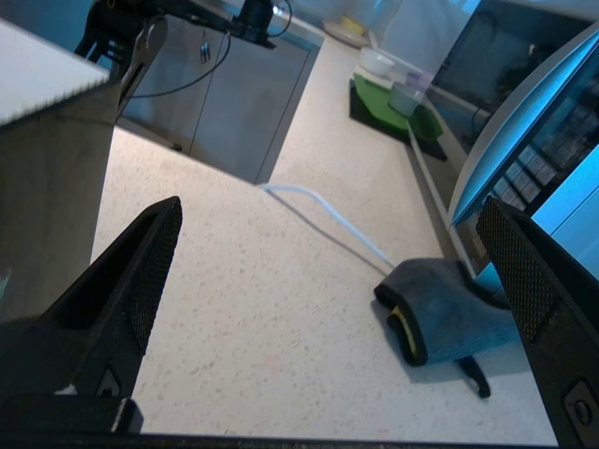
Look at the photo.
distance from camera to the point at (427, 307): 32.5 cm.
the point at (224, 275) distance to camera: 32.5 cm.
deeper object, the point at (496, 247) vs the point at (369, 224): The point at (369, 224).
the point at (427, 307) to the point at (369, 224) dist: 16.7 cm.
